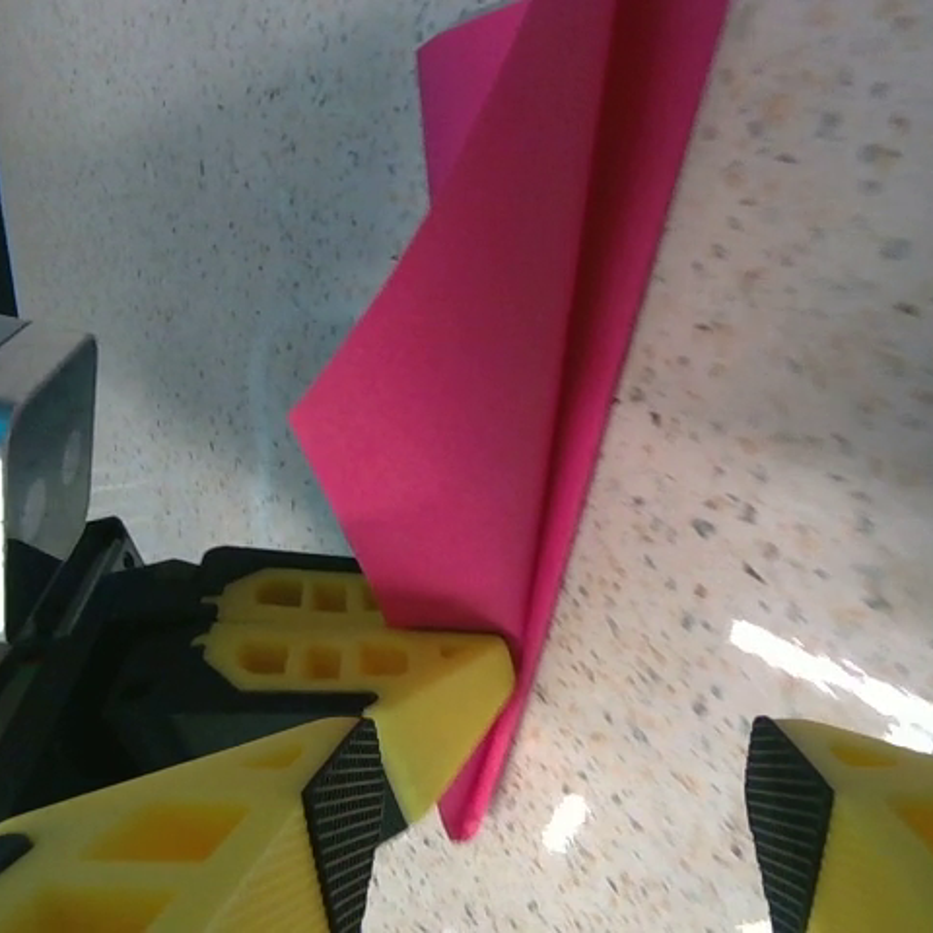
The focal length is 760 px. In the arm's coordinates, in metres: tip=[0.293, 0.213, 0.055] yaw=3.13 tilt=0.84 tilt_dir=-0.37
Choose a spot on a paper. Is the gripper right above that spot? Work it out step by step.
Paper: at (453, 426)
Going straight down, the gripper lands at: (775, 641)
Offset right in the picture ~ -0.050 m
Offset up in the picture ~ 0.034 m
Picture right, in the arm's axes = (cos(yaw), sin(yaw)) = (cos(3.13), sin(3.13)) = (-1.000, 0.012)
Picture up, in the arm's axes = (-sin(yaw), cos(yaw)) = (-0.012, -1.000)
Move = offset right * picture right + offset up * picture up = -0.050 * (-1.000, 0.012) + 0.034 * (-0.012, -1.000) = (0.050, -0.035) m
New position = tip + move = (0.293, 0.213) + (0.050, -0.035) = (0.343, 0.178) m
Distance to move = sqrt(0.050**2 + (-0.035)**2) = 0.061 m
Lined up (within 0.02 m)? 0.061 >= 0.02, so no
